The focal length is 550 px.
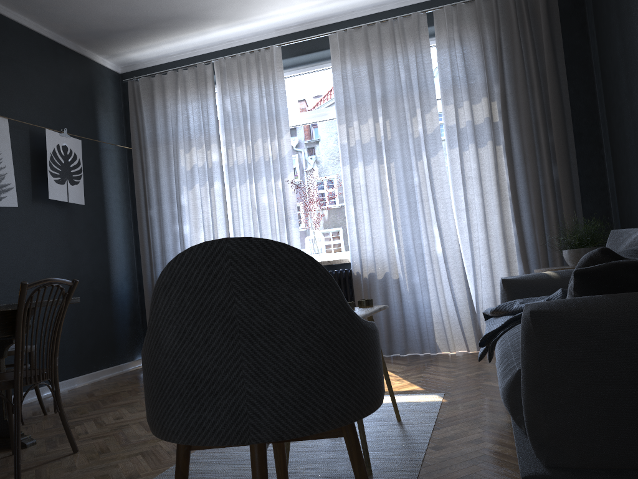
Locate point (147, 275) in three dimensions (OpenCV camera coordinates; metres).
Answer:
(-1.63, 0.26, 5.26)

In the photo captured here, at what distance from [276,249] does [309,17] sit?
4.24m

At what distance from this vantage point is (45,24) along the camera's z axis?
4569mm

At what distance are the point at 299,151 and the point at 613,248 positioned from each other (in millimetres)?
3147

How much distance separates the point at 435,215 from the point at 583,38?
1.80m

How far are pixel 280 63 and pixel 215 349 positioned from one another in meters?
4.13

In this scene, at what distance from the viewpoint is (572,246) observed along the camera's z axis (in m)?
3.49

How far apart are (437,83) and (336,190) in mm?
1297

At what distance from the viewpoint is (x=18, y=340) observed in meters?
2.33

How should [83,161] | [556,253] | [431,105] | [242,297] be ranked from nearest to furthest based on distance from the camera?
1. [242,297]
2. [556,253]
3. [431,105]
4. [83,161]

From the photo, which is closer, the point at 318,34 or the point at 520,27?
the point at 520,27

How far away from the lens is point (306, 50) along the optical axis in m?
5.02

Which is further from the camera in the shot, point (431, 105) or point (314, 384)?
point (431, 105)

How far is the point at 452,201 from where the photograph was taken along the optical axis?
4458 mm

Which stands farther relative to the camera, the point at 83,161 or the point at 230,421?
the point at 83,161

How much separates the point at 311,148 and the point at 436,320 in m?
1.99

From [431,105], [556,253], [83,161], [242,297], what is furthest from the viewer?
[83,161]

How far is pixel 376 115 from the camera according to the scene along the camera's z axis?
15.1ft

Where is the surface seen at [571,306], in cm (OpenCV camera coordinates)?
(56, 13, 123)

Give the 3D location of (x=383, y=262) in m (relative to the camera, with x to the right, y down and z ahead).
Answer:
(0.54, 0.12, 4.59)

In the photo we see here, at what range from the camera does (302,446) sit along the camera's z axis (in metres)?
2.32

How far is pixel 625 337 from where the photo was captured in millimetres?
1149

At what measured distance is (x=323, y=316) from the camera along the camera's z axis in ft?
4.15
